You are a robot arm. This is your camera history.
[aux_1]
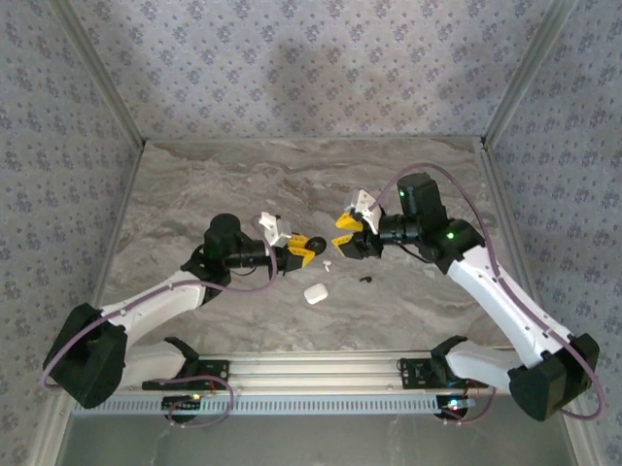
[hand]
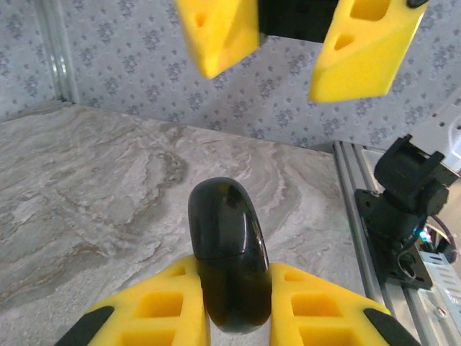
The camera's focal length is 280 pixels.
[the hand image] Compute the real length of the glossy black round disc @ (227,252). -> 5 centimetres
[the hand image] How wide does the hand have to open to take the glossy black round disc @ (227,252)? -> 2 centimetres
